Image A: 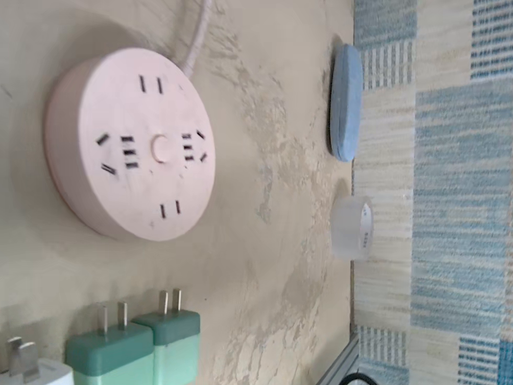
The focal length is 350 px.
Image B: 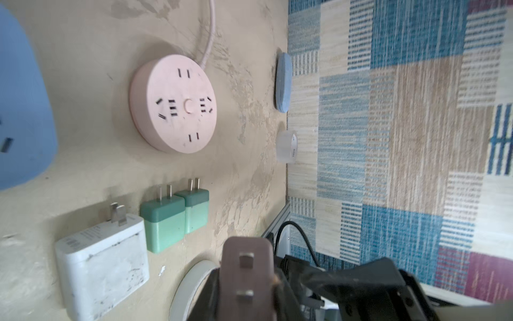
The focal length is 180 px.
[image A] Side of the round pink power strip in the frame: left.
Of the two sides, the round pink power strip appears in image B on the left.
